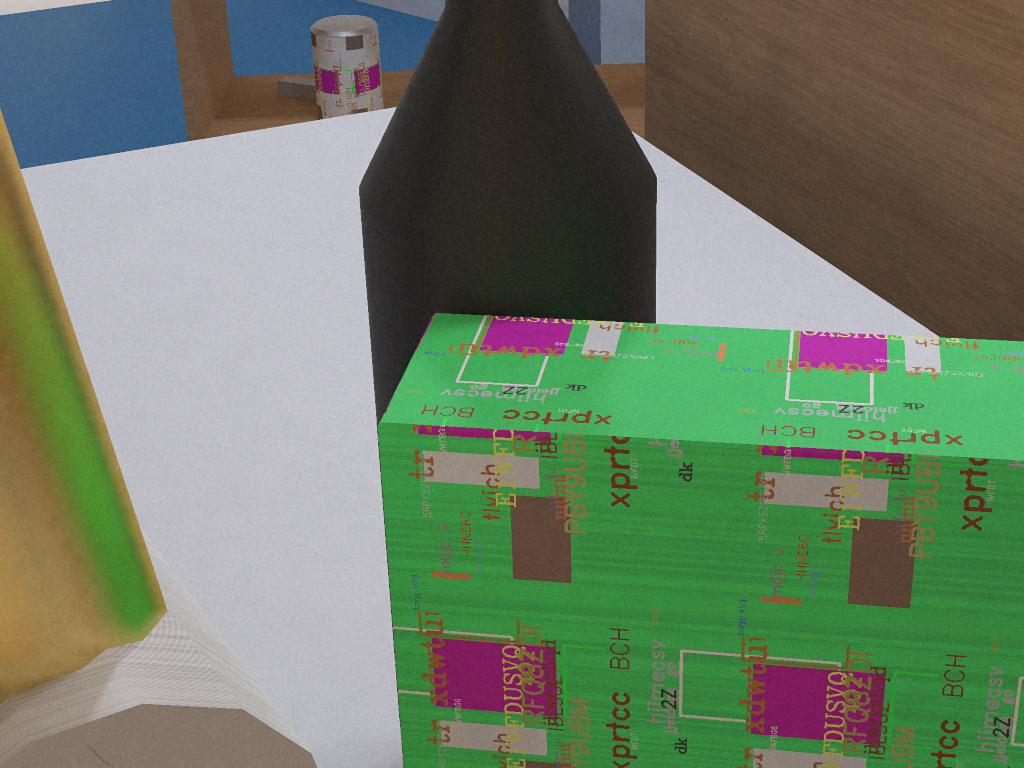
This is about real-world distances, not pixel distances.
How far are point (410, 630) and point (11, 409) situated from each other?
178 millimetres

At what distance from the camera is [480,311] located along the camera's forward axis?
488 mm

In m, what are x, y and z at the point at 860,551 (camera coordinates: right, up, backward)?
(0.084, -0.040, -0.421)

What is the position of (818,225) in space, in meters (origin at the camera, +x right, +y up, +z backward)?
(0.208, 0.108, -1.186)

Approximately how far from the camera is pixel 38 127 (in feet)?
12.10

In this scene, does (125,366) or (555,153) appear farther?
(125,366)

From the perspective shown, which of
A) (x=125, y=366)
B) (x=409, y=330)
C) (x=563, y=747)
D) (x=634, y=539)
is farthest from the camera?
(x=125, y=366)

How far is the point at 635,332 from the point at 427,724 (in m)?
0.12

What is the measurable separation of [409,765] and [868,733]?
0.407 feet

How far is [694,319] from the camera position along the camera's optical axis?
0.96m

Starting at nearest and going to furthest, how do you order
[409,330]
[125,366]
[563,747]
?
[563,747], [409,330], [125,366]

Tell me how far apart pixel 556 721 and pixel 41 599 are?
0.18 metres

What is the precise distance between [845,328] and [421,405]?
1.807 feet

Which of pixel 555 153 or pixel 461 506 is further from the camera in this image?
pixel 555 153

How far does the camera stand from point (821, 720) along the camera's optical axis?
447 millimetres

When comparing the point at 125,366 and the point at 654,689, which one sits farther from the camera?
the point at 125,366

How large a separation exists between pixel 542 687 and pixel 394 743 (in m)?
0.21

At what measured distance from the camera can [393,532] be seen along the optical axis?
44.3 centimetres

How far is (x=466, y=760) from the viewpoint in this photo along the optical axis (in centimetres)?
47.4

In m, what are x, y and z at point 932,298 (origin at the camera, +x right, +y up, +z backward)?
(0.259, 0.053, -1.078)

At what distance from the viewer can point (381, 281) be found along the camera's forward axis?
1.657ft

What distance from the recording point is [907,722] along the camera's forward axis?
0.44 meters

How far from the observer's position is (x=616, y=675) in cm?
45.1
